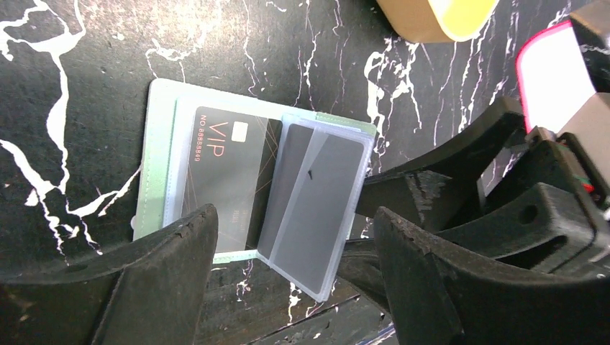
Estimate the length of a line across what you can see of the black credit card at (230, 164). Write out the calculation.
Real size ≈ 7.3 cm
Edges: (218, 232), (240, 112)
Size in pixels = √((240 - 218)² + (232 - 112)²) = 122 px
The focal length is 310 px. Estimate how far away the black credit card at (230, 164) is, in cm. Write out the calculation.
Depth = focal length · real size / size in pixels = 310 · 7.3 / 122 = 18.5 cm
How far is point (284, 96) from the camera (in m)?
0.19
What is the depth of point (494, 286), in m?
0.06
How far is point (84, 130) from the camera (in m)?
0.14
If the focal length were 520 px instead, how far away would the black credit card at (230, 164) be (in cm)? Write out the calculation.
Depth = focal length · real size / size in pixels = 520 · 7.3 / 122 = 31.1 cm
